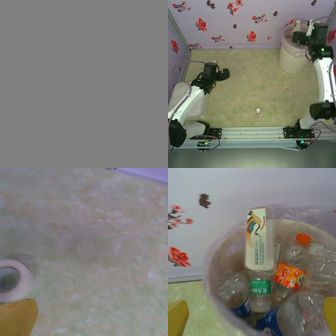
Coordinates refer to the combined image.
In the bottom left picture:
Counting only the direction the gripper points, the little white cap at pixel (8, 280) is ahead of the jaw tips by 4 in.
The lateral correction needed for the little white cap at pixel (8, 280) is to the left.
